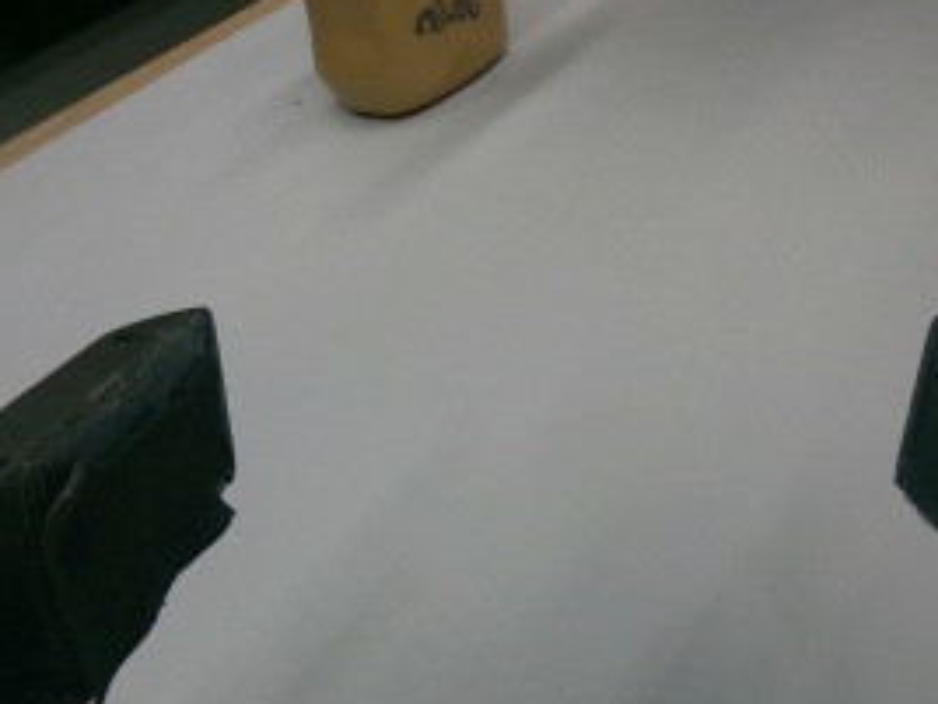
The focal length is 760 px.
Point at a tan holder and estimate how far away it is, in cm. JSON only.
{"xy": [404, 12], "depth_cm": 28.7}
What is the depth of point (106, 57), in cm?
152.8
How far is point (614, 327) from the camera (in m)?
0.20
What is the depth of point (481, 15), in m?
0.31
